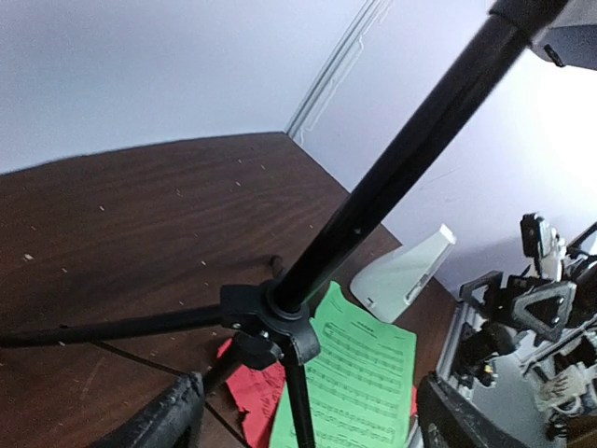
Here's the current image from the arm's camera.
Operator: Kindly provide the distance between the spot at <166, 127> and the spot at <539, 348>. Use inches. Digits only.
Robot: 44.1
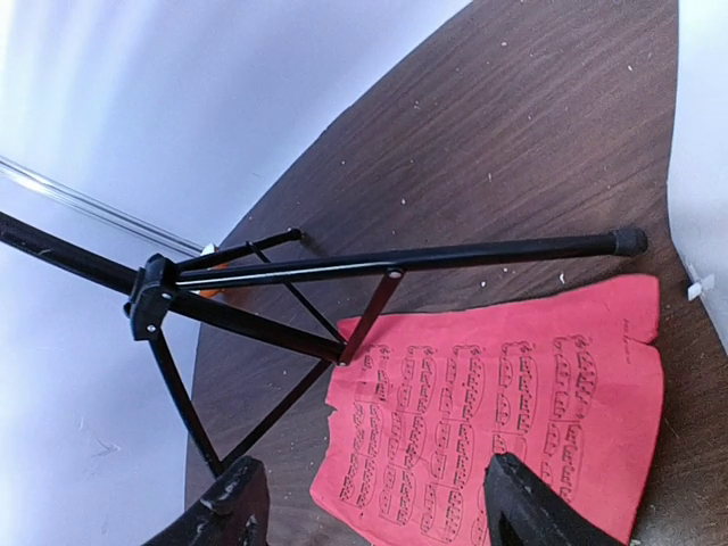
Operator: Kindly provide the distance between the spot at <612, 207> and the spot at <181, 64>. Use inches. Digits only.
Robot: 25.3
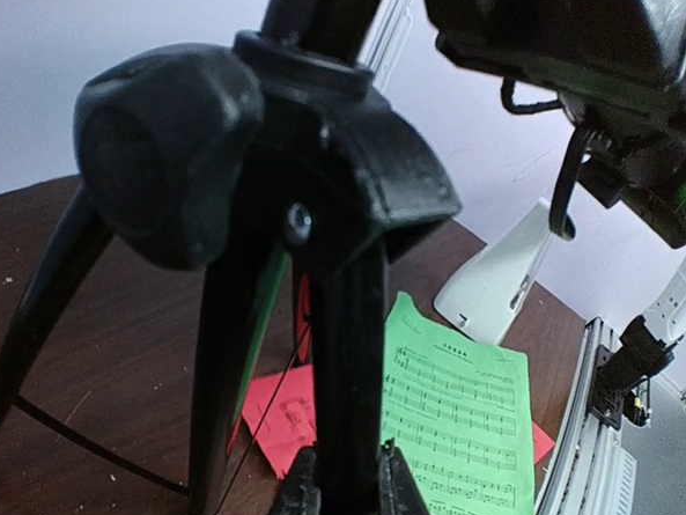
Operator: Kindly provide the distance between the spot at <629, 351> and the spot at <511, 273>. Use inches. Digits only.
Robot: 10.1
